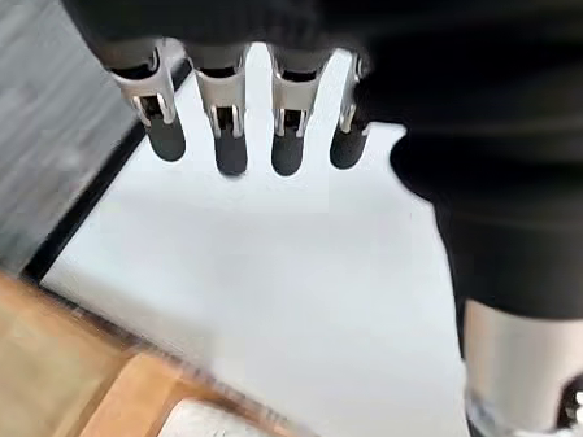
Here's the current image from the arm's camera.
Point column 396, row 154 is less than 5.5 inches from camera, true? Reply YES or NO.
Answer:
YES
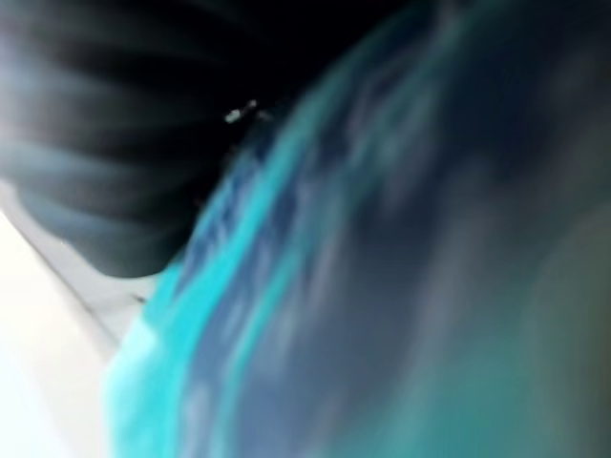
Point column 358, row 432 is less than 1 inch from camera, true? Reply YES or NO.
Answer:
NO
